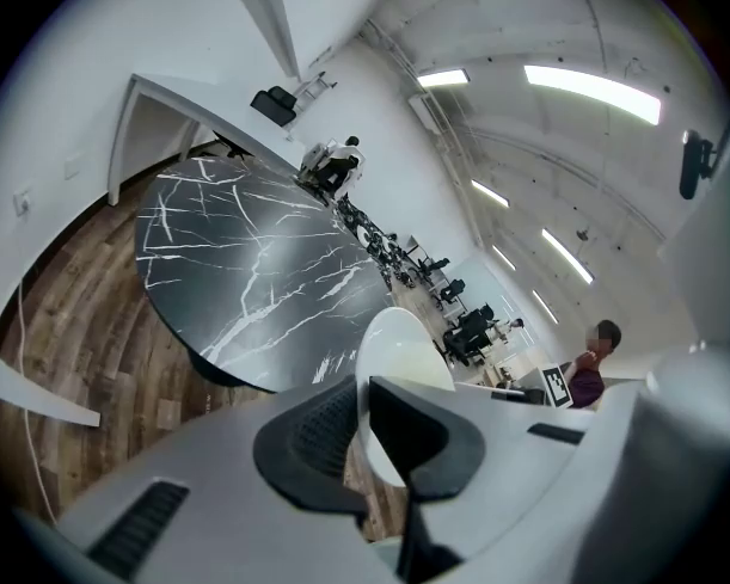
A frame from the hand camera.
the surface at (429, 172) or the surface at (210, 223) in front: The surface at (210, 223).
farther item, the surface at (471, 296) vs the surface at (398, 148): The surface at (471, 296).
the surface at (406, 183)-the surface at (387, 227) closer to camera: The surface at (406, 183).
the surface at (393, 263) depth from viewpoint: 3.8 meters.
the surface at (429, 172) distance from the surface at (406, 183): 0.7 meters.
